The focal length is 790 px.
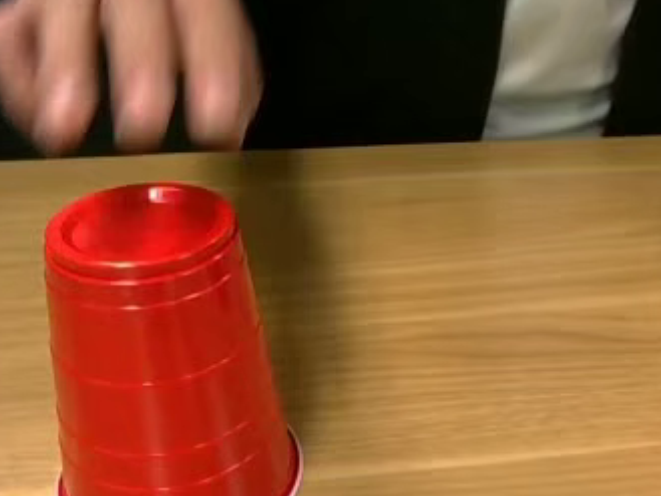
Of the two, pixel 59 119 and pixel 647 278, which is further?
pixel 647 278

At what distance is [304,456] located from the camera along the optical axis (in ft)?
1.059

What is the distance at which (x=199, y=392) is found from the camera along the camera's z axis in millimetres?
259

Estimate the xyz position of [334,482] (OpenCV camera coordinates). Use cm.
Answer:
(0.2, 9.4, 30.9)

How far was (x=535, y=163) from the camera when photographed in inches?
23.38

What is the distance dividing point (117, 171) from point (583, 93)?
377mm

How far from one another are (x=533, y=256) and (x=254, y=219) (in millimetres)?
179

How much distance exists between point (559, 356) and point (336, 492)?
0.140 m

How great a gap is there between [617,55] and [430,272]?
30.6 cm

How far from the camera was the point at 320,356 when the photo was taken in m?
0.384

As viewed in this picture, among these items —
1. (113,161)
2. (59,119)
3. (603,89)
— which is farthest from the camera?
(603,89)

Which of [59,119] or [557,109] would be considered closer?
[59,119]

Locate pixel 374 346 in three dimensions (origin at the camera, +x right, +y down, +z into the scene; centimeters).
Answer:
(2.2, 4.9, 39.0)

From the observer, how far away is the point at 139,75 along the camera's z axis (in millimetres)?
241

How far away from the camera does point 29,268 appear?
0.466 meters

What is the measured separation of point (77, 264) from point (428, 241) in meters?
0.280

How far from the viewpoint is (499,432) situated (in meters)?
0.332

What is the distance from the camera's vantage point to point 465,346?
38.8 cm

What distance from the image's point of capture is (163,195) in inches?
11.02

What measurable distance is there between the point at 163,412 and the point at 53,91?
0.345 ft

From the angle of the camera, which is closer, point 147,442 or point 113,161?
point 147,442

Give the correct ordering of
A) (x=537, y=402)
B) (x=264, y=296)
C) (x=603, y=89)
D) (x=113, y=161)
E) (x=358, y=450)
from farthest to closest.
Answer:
(x=603, y=89)
(x=113, y=161)
(x=264, y=296)
(x=537, y=402)
(x=358, y=450)

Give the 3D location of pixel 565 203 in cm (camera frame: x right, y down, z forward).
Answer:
(16.1, -3.0, 53.2)
